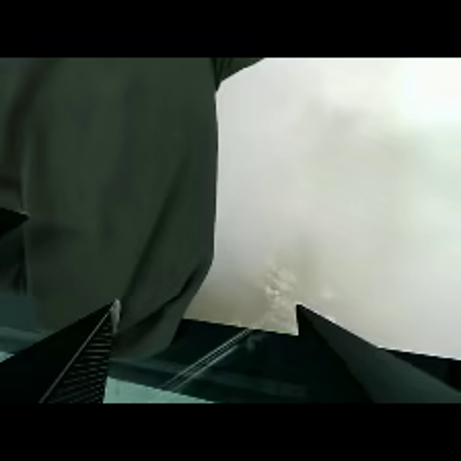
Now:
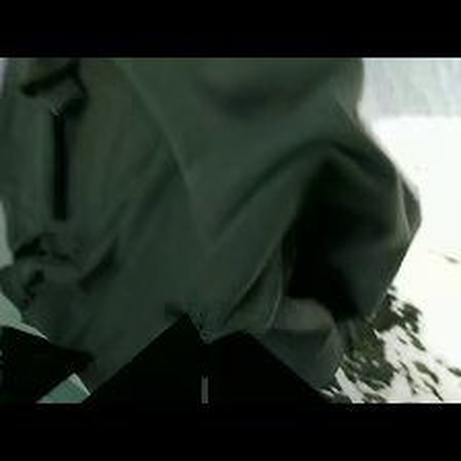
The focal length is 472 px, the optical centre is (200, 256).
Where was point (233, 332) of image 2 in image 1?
on the gripper
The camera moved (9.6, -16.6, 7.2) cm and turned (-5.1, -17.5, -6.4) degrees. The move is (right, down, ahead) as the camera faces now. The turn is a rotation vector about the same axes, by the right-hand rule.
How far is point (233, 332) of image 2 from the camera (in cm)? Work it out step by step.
Match in image 1: it moves with the camera, so can't triangulate
Estimated depth ≈ 14.8 cm
